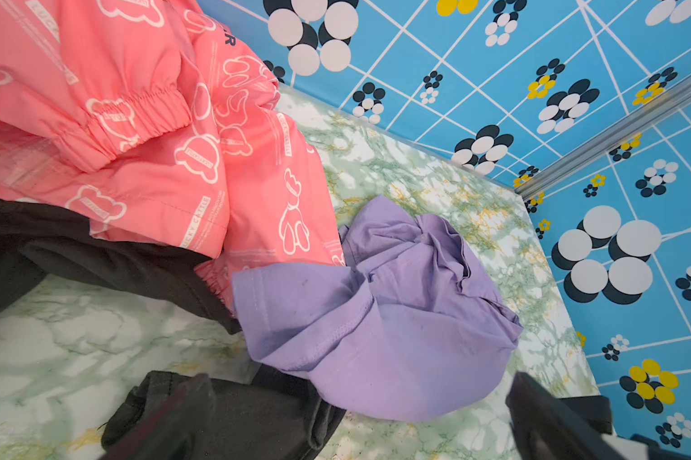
The black garment seen at column 7, row 248 lies to the gripper's left.
The side of the gripper that the cloth seen at column 399, row 330 is on is the right.
